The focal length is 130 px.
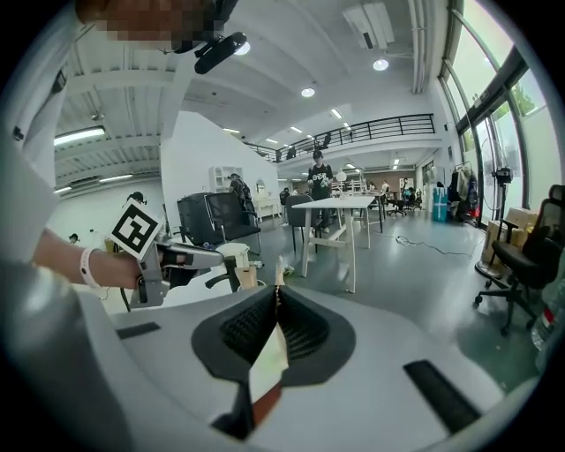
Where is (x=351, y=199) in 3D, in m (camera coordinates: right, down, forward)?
(0.675, -0.219, 1.186)

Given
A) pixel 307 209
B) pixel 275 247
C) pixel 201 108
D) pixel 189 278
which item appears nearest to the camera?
pixel 189 278

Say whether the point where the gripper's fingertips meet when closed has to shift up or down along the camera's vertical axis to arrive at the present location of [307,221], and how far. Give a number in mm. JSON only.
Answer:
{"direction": "up", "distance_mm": 67}

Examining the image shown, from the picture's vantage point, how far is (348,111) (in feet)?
14.402

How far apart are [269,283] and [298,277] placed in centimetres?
30.3

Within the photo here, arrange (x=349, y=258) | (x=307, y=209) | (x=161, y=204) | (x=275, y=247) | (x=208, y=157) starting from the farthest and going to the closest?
(x=161, y=204)
(x=208, y=157)
(x=275, y=247)
(x=307, y=209)
(x=349, y=258)

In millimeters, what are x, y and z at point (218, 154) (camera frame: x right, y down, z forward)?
(-1792, -1931, 3355)

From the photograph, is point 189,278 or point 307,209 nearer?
point 189,278

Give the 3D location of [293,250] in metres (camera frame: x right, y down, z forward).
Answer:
(0.183, 0.421, 2.003)

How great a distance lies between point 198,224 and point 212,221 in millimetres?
275

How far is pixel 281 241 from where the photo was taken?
8.046 ft

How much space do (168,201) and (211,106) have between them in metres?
5.319

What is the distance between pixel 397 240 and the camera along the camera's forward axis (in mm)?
1771

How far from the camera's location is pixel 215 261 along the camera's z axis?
0.223 metres

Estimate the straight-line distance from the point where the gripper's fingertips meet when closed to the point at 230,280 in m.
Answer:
0.396

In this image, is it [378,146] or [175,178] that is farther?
[378,146]

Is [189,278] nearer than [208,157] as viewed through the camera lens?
Yes

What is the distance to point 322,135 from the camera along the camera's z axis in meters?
5.532

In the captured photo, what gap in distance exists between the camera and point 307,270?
4.635ft

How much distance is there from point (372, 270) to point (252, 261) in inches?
54.66

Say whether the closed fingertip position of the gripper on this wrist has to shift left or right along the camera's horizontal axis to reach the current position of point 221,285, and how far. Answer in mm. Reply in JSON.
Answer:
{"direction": "left", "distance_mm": 267}

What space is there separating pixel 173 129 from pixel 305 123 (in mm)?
6285

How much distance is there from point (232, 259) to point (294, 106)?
744.6 cm

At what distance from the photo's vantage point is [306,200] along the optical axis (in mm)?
1528

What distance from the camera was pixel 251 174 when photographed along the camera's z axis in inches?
170.19

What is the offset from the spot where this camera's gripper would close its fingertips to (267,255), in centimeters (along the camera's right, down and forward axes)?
(-19.0, 42.3, 178.3)

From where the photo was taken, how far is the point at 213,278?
396 mm
